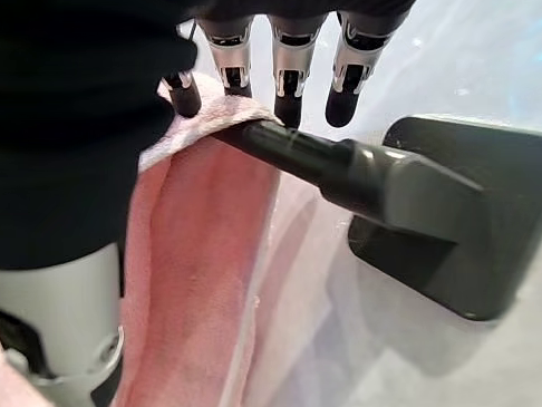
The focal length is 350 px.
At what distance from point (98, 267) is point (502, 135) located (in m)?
0.162

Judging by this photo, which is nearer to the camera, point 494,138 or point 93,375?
point 93,375

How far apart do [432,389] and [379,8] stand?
151mm

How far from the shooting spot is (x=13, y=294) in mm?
59

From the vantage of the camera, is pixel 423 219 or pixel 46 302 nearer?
pixel 46 302

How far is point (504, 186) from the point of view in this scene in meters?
0.147

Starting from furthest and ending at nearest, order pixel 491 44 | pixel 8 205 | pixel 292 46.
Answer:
pixel 491 44
pixel 292 46
pixel 8 205

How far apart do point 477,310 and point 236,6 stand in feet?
0.469

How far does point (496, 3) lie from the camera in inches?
6.88

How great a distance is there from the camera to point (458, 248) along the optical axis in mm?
152

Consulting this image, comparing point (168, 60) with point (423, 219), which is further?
point (423, 219)

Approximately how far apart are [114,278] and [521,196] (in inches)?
5.94

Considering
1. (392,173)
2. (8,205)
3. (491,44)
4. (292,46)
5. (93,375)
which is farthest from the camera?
(491,44)

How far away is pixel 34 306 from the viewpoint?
61mm

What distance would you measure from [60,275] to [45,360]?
1.9 cm

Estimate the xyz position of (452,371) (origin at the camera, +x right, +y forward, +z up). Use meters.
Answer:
(0.076, 0.151, -0.071)

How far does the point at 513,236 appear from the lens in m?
0.142

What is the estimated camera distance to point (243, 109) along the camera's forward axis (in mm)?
150

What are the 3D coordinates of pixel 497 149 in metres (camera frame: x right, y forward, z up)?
(0.097, 0.152, 0.023)

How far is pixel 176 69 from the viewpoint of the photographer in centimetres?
6.8

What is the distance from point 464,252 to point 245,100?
0.114 meters

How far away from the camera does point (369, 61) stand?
13.5 centimetres

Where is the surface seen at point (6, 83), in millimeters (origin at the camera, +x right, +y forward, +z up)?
(-34, 44, 15)
